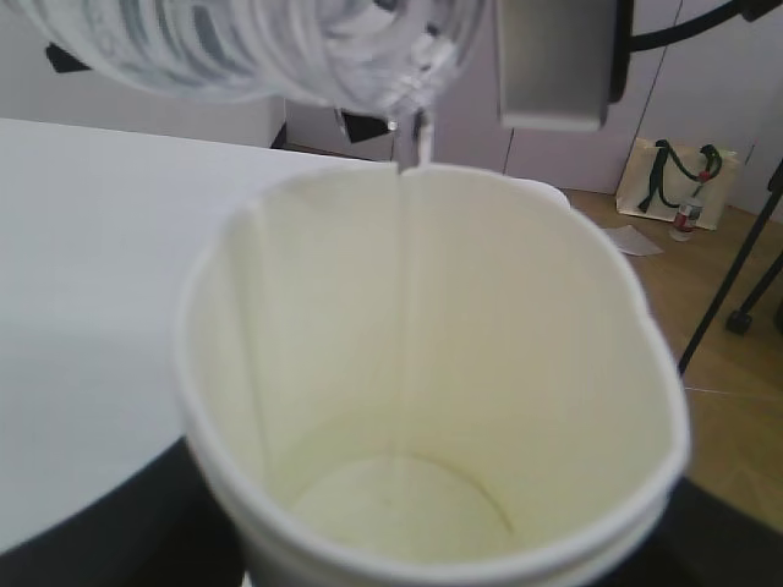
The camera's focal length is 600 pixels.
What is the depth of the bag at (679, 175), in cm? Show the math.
True span ≈ 23.1 cm
Endpoints: (672, 218), (684, 147)
Span in pixels = √((684 − 672)² + (218 − 147)²) = 72 px
Distance = focal length × true span ÷ span in pixels = 600 × 23.1 ÷ 72 = 192.5 cm
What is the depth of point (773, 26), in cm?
181.8
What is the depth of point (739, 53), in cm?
186.2
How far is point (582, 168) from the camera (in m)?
2.086
